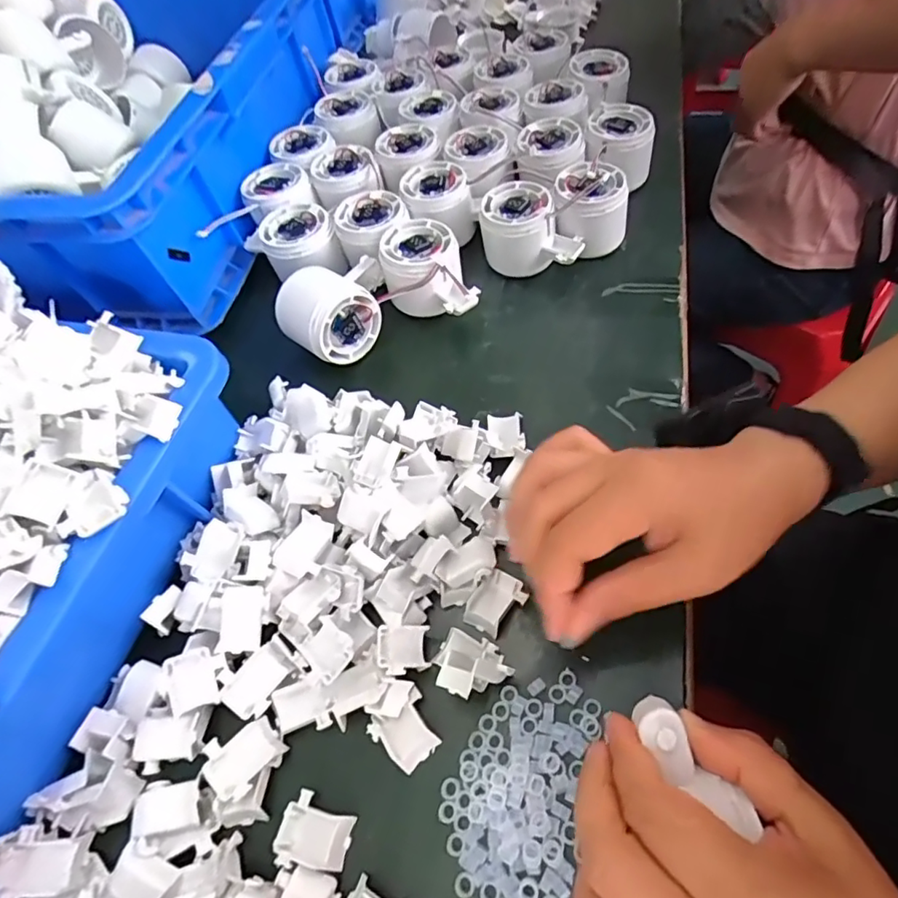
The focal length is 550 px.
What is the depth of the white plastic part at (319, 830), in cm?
25.4
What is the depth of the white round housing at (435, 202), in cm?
46.2
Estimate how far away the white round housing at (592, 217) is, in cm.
44.0
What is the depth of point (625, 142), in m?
0.45
